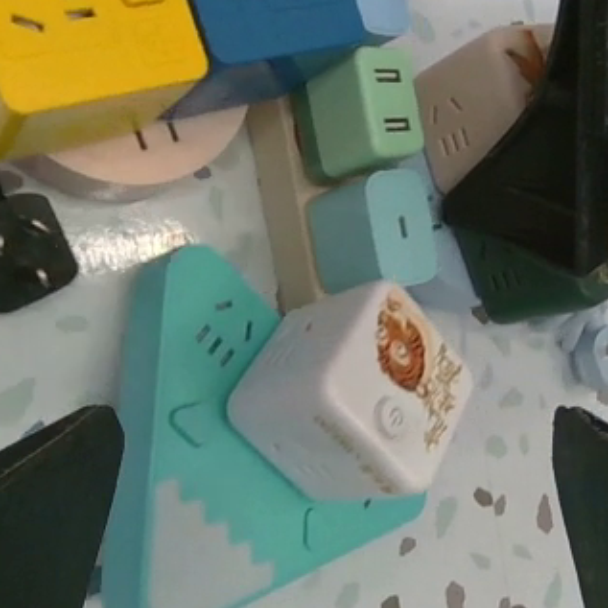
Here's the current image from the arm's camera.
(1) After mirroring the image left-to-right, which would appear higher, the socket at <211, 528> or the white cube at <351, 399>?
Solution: the white cube
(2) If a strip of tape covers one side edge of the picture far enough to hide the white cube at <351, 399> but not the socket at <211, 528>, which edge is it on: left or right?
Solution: right
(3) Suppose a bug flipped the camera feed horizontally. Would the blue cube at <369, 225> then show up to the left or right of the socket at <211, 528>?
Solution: left
